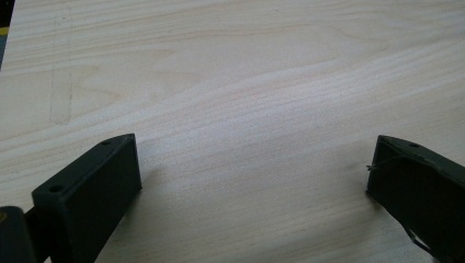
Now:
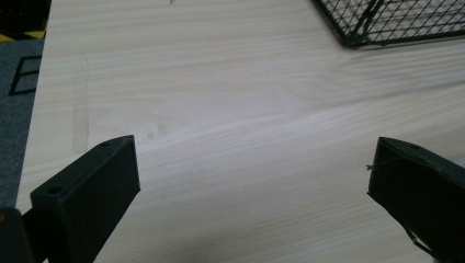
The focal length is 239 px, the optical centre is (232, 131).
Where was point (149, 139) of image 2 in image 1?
[152, 102]
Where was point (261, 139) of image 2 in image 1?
[307, 95]
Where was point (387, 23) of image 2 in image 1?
out of view
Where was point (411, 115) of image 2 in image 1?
out of view
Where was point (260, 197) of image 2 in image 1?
[314, 174]
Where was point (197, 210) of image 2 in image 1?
[225, 196]
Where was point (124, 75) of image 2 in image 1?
[117, 24]
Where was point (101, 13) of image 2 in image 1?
out of view
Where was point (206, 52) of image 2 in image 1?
out of view
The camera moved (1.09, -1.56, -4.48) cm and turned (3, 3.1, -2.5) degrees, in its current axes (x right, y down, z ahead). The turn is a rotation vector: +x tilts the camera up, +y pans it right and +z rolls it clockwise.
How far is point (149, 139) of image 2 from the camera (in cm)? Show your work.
Match in image 1: (152, 102)
Lens distortion: small
Corrected for the turn = (152, 102) rotated by (-3, -3.1, 2.5) degrees = (139, 110)
Parallax in y = 110 - 139 = -29 px
Pixels from centre = 110 - 131 = -21 px
Depth = (focal length * move down - pixels from centre * move ahead) / parallax = (239 * (-1.56) - (-21) * (-4.48)) / (-29) = (-372.84 - 94.08) / (-29) = -466.92 / (-29) = 16.1 cm
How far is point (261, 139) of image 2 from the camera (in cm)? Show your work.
Match in image 1: (307, 95)
Lens distortion: small
Corrected for the turn = (307, 95) rotated by (-3, -3.1, 2.5) degrees = (294, 111)
Parallax in x = 294 - 261 = 33 px
Pixels from centre = 294 - 232 = 62 px
Depth = (focal length * move right - pixels from centre * move ahead) / parallax = (239 * 1.09 - 62 * (-4.48)) / 33 = (260.51 - (-277.76)) / 33 = 538.27 / 33 = 16.3 cm
